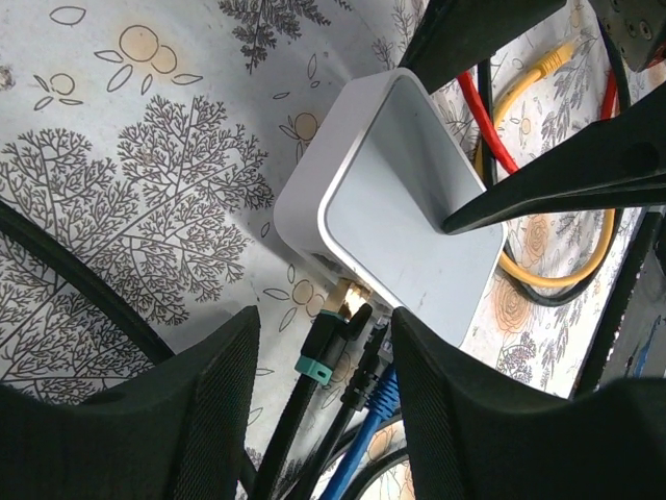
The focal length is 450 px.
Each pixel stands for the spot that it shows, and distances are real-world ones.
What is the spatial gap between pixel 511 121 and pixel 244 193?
6.50 inches

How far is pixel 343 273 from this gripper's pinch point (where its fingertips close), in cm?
1.4

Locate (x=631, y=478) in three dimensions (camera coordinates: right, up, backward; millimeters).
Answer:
(24, -18, -35)

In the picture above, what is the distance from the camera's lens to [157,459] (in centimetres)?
5.9

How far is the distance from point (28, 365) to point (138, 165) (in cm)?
6.1

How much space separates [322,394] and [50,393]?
0.094 metres

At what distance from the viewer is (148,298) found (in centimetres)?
13.4

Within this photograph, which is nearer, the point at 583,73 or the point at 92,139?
the point at 92,139

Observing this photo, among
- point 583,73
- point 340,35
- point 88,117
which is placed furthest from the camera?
point 583,73

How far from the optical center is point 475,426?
61 mm

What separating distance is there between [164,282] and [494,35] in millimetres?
141

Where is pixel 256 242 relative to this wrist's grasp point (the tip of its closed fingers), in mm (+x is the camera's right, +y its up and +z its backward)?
(-24, 23, -6)

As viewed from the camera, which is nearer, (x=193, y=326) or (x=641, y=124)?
(x=641, y=124)

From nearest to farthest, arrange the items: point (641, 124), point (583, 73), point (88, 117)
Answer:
point (641, 124), point (88, 117), point (583, 73)

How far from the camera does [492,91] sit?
23.0 centimetres

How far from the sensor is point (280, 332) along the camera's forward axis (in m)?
0.163

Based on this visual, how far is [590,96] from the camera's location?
0.296 metres

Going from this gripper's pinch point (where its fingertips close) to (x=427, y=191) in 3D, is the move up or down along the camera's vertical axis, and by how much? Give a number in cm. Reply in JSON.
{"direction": "up", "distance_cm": 4.2}

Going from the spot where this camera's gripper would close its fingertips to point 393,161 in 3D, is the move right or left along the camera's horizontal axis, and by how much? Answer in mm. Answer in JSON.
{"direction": "right", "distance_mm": 22}

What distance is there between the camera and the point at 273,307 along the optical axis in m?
0.160

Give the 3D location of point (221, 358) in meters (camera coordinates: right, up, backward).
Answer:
(-0.024, -0.023, -0.096)

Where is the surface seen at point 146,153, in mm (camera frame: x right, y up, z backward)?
(-55, 28, -131)

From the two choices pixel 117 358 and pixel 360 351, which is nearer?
pixel 117 358

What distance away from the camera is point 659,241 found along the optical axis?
382mm

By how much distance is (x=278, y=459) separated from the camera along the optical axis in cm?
14.1

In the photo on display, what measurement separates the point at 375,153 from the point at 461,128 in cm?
9.4

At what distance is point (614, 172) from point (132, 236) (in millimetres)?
130
